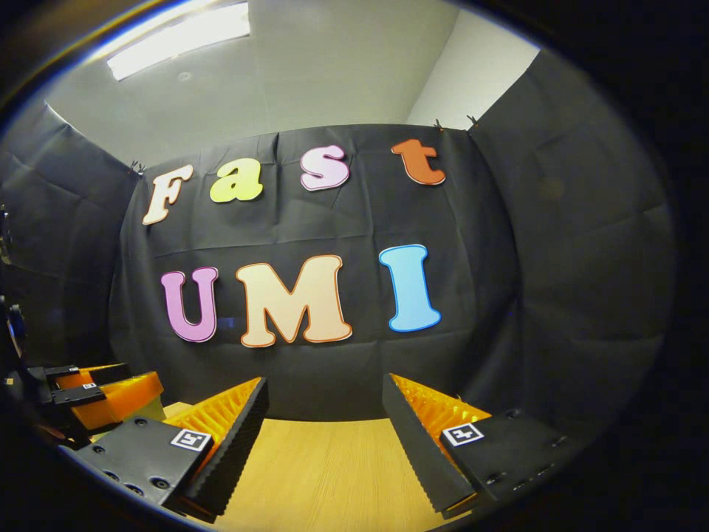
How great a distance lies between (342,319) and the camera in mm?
672

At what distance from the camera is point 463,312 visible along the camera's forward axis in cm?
66.7

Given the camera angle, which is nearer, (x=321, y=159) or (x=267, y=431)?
(x=267, y=431)

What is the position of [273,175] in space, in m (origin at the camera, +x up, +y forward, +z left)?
(0.406, 0.819, 0.305)

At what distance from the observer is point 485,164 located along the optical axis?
80.5 centimetres

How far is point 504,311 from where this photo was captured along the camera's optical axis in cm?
67.0

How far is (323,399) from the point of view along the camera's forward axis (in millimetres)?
622

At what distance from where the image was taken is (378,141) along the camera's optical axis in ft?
2.78

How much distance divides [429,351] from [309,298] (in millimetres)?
408

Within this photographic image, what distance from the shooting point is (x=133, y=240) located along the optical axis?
2.318 ft

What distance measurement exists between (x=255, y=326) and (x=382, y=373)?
1.397 ft

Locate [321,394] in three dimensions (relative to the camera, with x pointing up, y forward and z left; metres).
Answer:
(-0.451, 0.626, 0.090)

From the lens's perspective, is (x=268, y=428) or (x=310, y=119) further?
(x=310, y=119)

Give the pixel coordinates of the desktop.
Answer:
(324, 472)

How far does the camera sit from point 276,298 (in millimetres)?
689

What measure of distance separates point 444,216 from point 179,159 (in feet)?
4.20

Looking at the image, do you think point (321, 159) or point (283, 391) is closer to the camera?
point (283, 391)

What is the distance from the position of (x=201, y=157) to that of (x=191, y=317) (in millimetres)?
843
